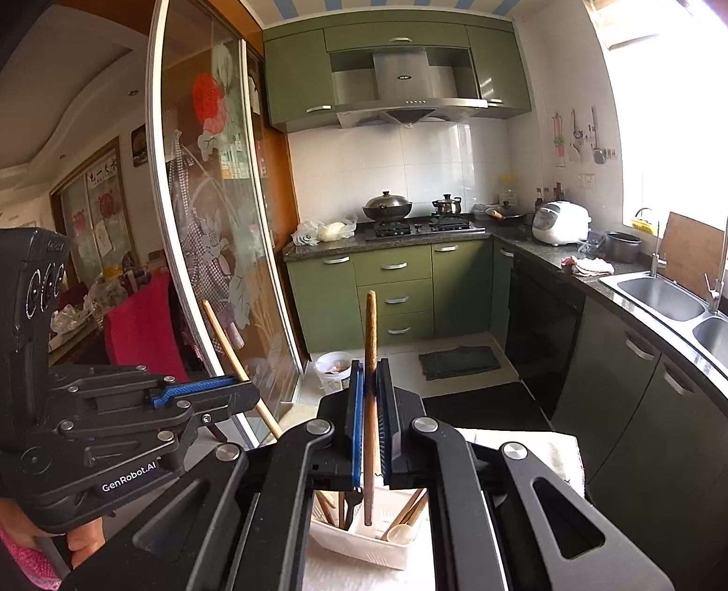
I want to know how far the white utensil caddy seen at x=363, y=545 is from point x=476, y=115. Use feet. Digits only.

7.9

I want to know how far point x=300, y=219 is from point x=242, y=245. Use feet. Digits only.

3.2

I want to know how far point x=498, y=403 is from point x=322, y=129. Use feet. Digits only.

7.0

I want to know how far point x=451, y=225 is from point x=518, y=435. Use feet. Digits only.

5.0

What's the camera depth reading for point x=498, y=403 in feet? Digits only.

4.4

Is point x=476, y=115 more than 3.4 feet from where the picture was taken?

Yes.

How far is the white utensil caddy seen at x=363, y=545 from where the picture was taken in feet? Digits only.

0.7

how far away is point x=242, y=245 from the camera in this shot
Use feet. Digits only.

3.9

